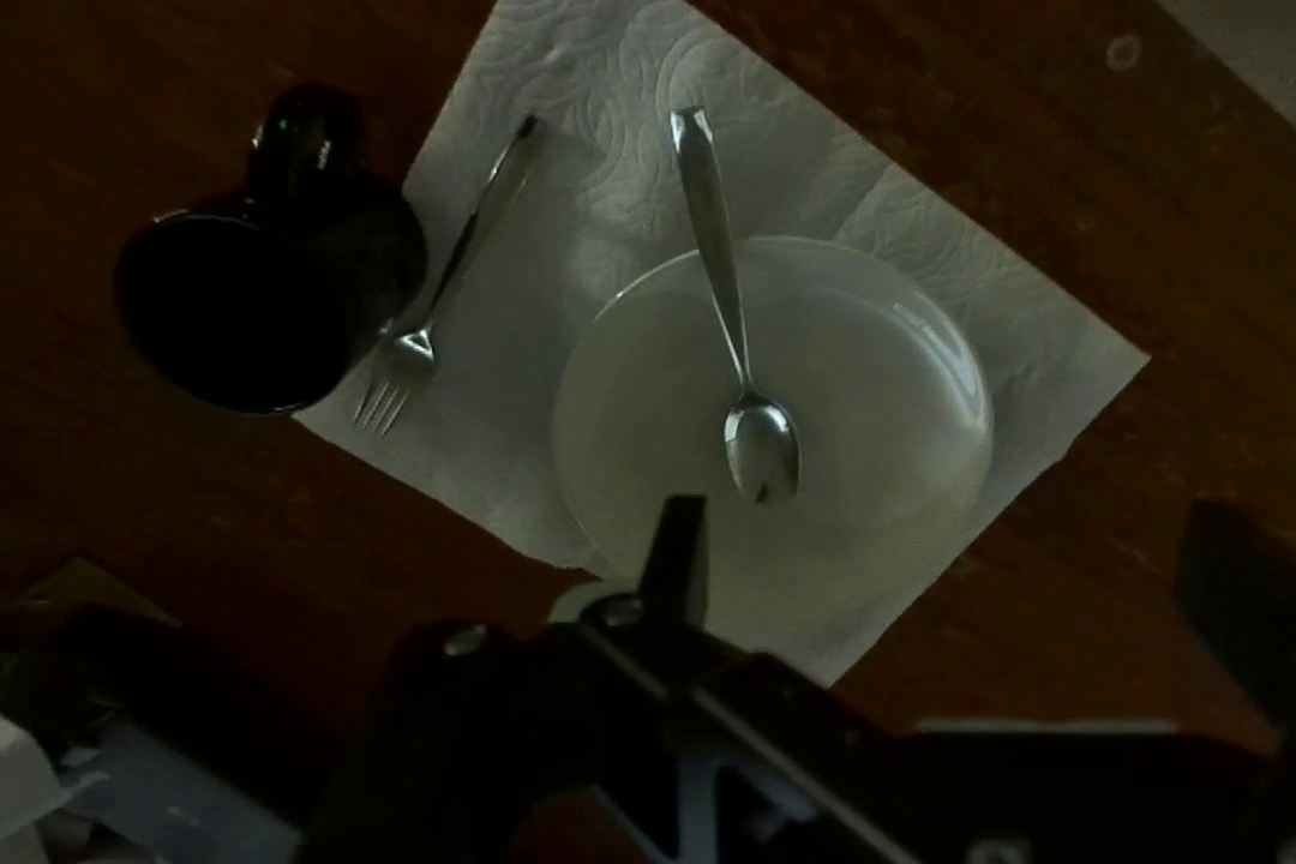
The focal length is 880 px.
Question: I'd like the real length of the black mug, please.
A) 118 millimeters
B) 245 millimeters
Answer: A

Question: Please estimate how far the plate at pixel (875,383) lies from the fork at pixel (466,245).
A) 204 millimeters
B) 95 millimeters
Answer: A

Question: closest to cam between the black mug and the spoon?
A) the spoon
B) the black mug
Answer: B

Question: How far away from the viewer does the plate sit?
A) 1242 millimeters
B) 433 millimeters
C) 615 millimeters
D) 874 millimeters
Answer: B

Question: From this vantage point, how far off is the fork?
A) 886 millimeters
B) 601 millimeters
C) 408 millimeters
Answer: C

